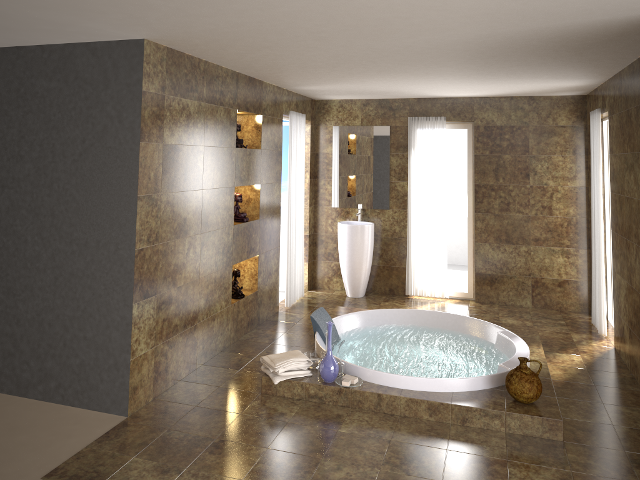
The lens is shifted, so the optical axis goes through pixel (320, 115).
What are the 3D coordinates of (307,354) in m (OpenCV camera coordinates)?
(-0.09, 1.86, 4.21)

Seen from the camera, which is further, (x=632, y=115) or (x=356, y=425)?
(x=632, y=115)

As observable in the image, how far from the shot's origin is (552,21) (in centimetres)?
309

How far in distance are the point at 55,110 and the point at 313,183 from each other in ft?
12.8

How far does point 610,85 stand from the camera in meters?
5.07

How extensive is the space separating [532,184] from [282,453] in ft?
14.6

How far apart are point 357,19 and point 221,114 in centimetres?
205

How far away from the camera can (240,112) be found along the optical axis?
531 cm

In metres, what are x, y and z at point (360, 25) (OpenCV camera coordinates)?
(0.25, -0.54, 3.25)

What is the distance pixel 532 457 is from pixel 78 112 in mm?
3619

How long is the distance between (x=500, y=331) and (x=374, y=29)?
3088mm

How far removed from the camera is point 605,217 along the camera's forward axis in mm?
5970

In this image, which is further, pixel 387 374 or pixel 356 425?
pixel 387 374

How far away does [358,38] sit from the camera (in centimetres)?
360

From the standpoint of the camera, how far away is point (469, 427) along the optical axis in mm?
3452

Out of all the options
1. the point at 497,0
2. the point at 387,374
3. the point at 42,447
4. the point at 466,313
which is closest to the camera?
the point at 497,0

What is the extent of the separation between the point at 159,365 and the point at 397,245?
12.1 feet

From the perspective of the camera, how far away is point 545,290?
20.7ft

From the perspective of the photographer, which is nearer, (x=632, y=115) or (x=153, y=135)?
(x=153, y=135)

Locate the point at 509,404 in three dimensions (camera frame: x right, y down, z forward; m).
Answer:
(1.23, 1.88, 3.52)

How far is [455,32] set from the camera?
11.1ft

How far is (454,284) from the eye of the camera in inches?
298

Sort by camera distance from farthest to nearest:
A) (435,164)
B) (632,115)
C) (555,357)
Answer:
(435,164)
(555,357)
(632,115)
